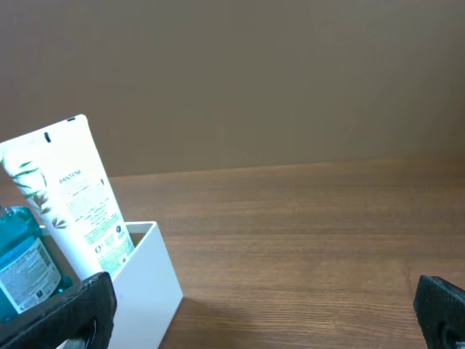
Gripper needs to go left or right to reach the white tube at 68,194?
Left.
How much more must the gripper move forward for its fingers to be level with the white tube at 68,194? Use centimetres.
14.5 centimetres.
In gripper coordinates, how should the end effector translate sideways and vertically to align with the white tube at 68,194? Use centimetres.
Left 16.3 centimetres and down 4.6 centimetres.
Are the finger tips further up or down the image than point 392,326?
Up.
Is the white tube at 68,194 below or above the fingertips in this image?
Above.
